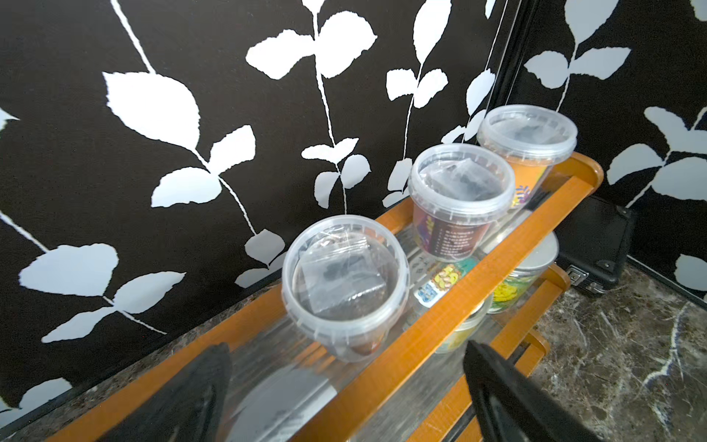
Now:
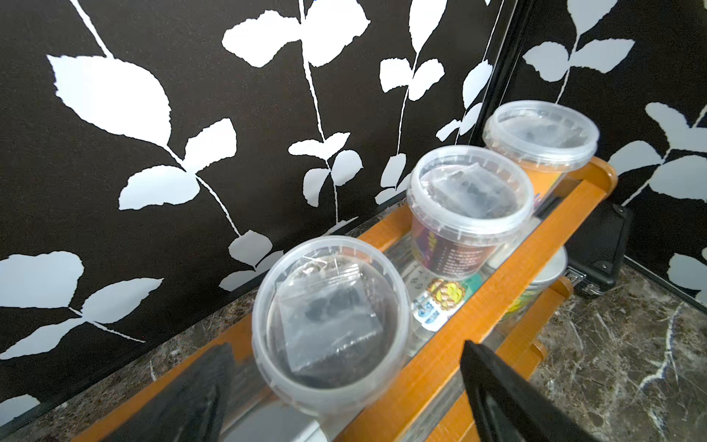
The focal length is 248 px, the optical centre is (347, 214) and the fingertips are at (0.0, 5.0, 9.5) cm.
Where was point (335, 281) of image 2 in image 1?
[347, 250]
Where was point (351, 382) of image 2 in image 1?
[359, 317]
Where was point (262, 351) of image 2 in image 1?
[292, 299]
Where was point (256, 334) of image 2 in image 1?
[286, 289]
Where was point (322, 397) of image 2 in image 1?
[337, 327]
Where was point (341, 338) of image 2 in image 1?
[352, 291]
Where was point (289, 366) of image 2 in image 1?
[312, 310]
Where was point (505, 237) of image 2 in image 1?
[490, 217]
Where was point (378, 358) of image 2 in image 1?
[381, 302]
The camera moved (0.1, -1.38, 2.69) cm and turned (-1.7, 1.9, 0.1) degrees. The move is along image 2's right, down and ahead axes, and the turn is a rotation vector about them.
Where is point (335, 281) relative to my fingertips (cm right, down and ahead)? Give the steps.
In image 1: (347, 250)
Lens distortion: small
Corrected for the turn = (347, 250) rotated by (1.7, -1.9, -0.1) degrees = (339, 243)
Shift in y = 243 - 281 = -38 px
Pixels from centre = 243 - 214 = 29 px
Depth = (focal length · move down - pixels from centre · move ahead) / shift = (248 · (-1.38) - 29 · 2.69) / (-38) = (-342.24 - 78.01) / (-38) = -420.25 / (-38) = 11.1 cm
Right of the camera ≈ -0.5 cm
Down from the camera ≈ 2.8 cm
Offset = (right, down, depth) - fingertips = (-0.5, 2.8, 11.1) - (0.0, 5.0, 9.5) = (-0.5, -2.2, 1.6) cm
Is that point where the fingertips would close? no
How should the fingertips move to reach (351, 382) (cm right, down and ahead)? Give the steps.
In image 1: (359, 317)
Lens distortion: small
Corrected for the turn = (359, 317) rotated by (1.7, -1.9, -0.1) degrees = (351, 308)
Shift in y = 308 - 382 = -74 px
Pixels from centre = 308 - 214 = 94 px
Depth = (focal length · move down - pixels from centre · move ahead) / shift = (248 · (-1.38) - 94 · 2.69) / (-74) = (-342.24 - 252.86) / (-74) = -595.1 / (-74) = 8.0 cm
Right of the camera ≈ 0.1 cm
Down from the camera ≈ 5.1 cm
Offset = (right, down, depth) - fingertips = (0.1, 5.1, 8.0) - (0.0, 5.0, 9.5) = (0.1, 0.1, -1.5) cm
Is that point where the fingertips would close? yes
